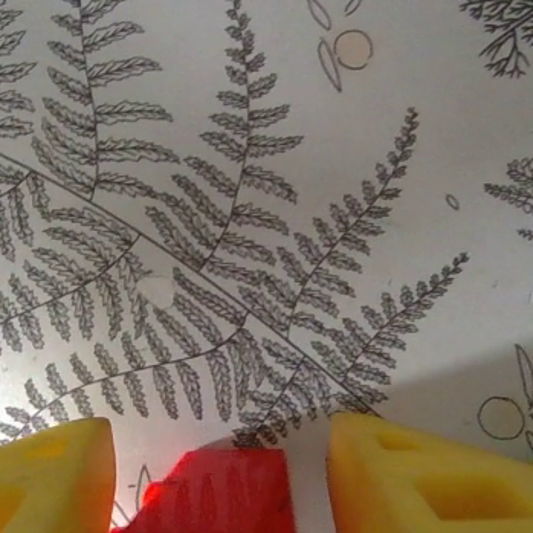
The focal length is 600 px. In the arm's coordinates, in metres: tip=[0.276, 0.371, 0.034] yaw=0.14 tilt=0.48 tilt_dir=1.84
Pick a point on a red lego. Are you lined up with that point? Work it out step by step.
Red lego: pixel (202, 524)
Spot straight below the gripper: (227, 411)
Gap right in the picture ≈ -0.002 m
Gap up in the picture ≈ -0.009 m
Picture right, in the arm's axes = (cos(yaw), sin(yaw)) = (cos(0.14), sin(0.14)) = (0.990, 0.140)
Picture up, in the arm's axes = (-sin(yaw), cos(yaw)) = (-0.140, 0.990)
Move = gap right · picture right + gap up · picture up = -0.002 · (0.990, 0.140) + (-0.009) · (-0.140, 0.990) = (-0.001, -0.009) m
Goal = tip + move = (0.276, 0.371) + (-0.001, -0.009) = (0.275, 0.362) m
Distance to move = √((-0.001)² + (-0.009)²) = 0.009 m
Lined up (within 0.02 m)? 0.009 < 0.02, so yes
